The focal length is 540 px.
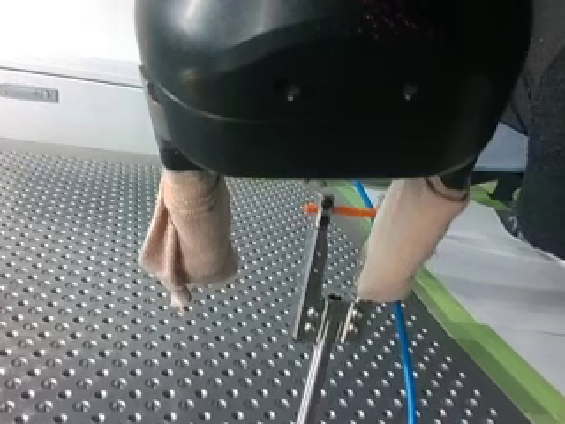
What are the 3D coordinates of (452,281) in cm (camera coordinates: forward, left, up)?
(57.7, -18.3, -7.5)

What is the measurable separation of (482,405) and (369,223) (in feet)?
1.141

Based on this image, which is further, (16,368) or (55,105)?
(55,105)

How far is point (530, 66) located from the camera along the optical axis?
1181 millimetres

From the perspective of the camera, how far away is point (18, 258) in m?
0.446

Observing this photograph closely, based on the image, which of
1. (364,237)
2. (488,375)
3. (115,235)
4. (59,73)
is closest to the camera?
(488,375)

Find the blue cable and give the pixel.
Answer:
[403,352]

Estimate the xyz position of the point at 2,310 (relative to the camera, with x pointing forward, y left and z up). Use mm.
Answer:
(378, 199, -70)

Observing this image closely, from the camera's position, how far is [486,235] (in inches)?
30.54

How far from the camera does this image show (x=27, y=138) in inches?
46.45

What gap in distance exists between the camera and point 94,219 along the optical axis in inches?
21.67

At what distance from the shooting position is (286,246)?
0.578 meters

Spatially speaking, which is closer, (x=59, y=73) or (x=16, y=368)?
(x=16, y=368)

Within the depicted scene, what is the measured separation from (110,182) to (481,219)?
22.11 inches

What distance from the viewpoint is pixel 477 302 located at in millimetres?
540

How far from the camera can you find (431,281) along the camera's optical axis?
56.1 cm

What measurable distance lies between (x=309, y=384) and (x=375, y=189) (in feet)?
2.182

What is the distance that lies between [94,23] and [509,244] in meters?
0.985
